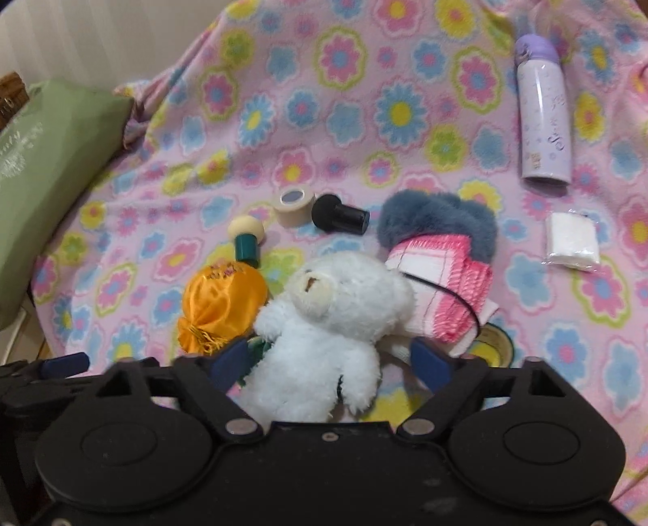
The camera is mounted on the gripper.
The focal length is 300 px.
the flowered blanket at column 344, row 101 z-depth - 32 cm
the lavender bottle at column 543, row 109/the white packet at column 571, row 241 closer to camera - the white packet
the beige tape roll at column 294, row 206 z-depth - 31 cm
